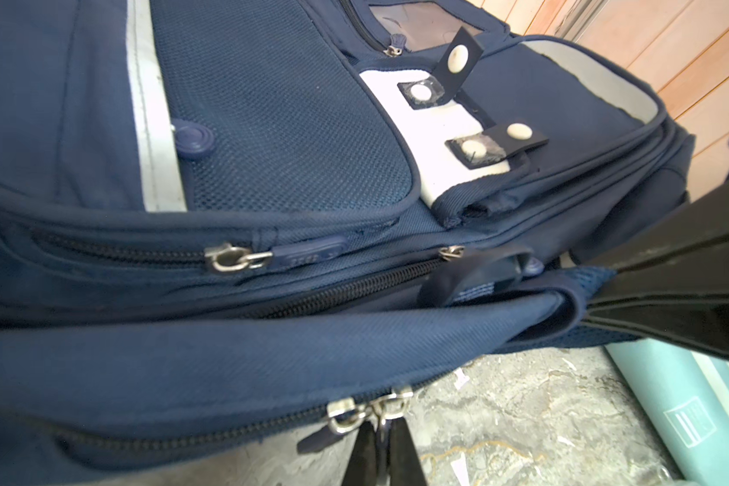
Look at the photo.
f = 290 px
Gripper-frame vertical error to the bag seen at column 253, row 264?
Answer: The gripper should go 0.048 m up.
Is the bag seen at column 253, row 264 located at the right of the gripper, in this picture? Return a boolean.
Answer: False
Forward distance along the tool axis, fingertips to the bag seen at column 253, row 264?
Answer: The bag seen at column 253, row 264: 0.019 m.
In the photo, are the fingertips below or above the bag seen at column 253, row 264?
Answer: The fingertips appear below the bag seen at column 253, row 264 in the photo.
